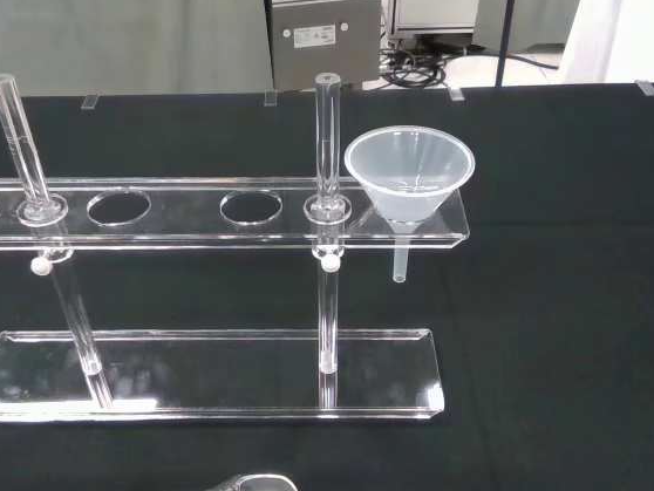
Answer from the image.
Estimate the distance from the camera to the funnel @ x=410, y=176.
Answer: 0.537 m from the camera.
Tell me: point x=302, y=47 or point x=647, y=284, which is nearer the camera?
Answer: Looks like point x=647, y=284.
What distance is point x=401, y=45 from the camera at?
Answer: 2.515 m.
